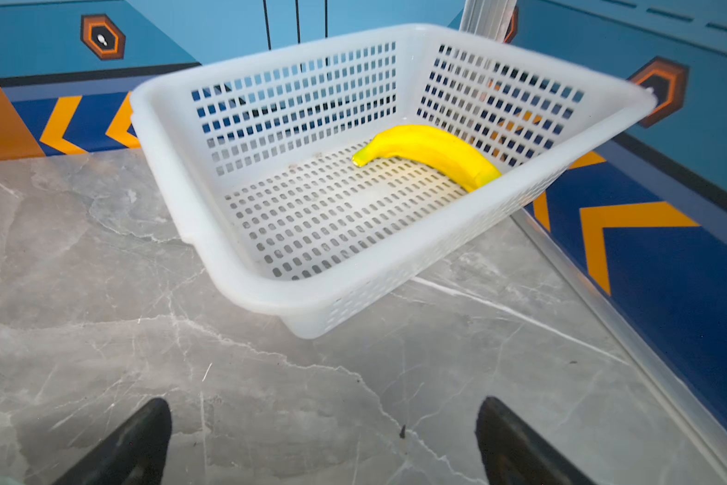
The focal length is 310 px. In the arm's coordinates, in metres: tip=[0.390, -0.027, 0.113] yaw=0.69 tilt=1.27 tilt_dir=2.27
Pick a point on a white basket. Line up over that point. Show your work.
White basket: at (309, 233)
Going straight down, the gripper lands at: (324, 483)
Error right in the picture ≈ -0.011 m
Error up in the picture ≈ 0.172 m
Picture right, in the arm's axes = (cos(yaw), sin(yaw)) = (cos(0.69), sin(0.69)) = (0.771, 0.637)
Picture up, in the arm's axes = (-sin(yaw), cos(yaw)) = (-0.637, 0.771)
Move = error right × picture right + error up × picture up = -0.011 × (0.771, 0.637) + 0.172 × (-0.637, 0.771) = (-0.118, 0.126) m
New position = tip + move = (0.390, -0.027) + (-0.118, 0.126) = (0.272, 0.099) m
Length of the move = √((-0.118)² + 0.126²) = 0.173 m
Lined up before the move (within 0.02 m)? 0.173 ≥ 0.02, so no
